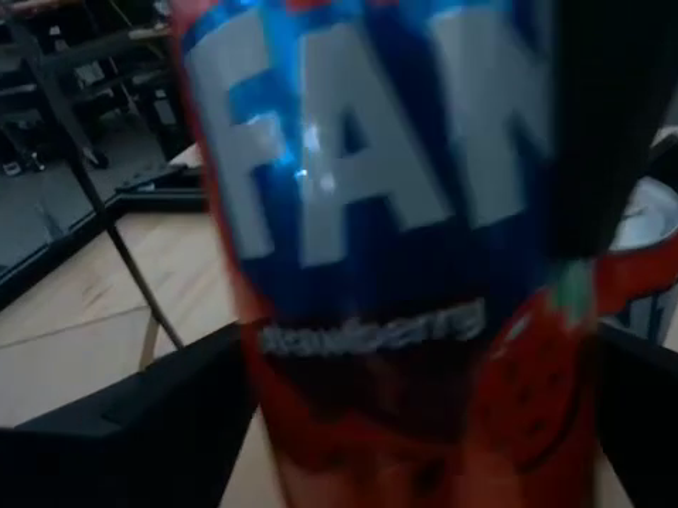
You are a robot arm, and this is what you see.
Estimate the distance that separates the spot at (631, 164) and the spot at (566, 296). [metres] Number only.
0.021
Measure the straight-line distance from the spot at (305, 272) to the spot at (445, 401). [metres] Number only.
0.029
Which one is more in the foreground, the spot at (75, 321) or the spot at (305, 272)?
spot at (305, 272)
